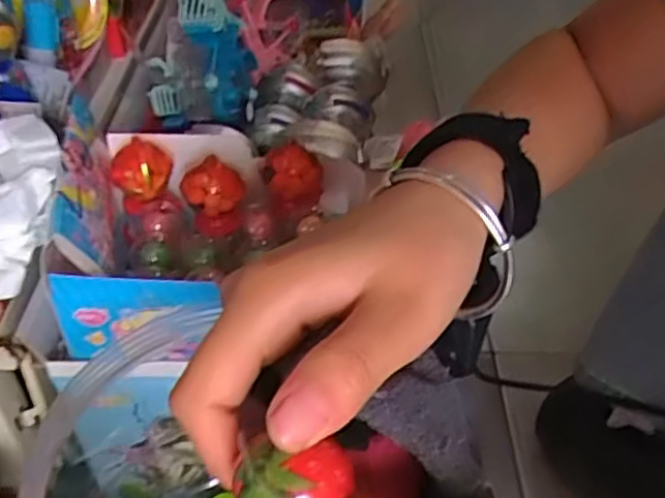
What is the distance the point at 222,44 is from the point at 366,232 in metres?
0.462

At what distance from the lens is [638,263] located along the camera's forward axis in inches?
17.67

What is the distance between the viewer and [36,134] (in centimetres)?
43.0

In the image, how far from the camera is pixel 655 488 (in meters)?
0.549

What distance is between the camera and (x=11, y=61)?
490mm

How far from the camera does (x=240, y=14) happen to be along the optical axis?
2.583ft

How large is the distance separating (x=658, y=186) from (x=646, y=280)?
0.223ft

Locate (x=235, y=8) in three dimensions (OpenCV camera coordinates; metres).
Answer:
(-0.109, -0.270, 0.768)

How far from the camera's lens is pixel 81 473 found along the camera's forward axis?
0.525 meters

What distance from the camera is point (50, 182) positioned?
41.7 centimetres

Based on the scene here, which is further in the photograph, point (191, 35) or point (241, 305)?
point (191, 35)

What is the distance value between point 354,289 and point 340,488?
55 millimetres

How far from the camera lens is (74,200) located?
397 mm

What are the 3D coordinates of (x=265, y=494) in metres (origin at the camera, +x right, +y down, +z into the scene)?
(-0.016, 0.060, 0.166)

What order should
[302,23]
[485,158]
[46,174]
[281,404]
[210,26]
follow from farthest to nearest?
1. [302,23]
2. [210,26]
3. [46,174]
4. [485,158]
5. [281,404]

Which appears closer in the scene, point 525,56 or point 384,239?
point 384,239

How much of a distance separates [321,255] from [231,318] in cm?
3.2

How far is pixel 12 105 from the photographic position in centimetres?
48.3

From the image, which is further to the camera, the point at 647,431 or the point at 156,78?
the point at 156,78

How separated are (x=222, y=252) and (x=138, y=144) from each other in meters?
0.096

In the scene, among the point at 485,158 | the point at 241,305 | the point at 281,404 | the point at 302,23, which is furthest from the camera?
the point at 302,23

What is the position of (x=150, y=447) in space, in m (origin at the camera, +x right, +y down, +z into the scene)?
(-0.132, 0.145, 0.493)

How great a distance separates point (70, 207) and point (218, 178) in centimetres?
10.2
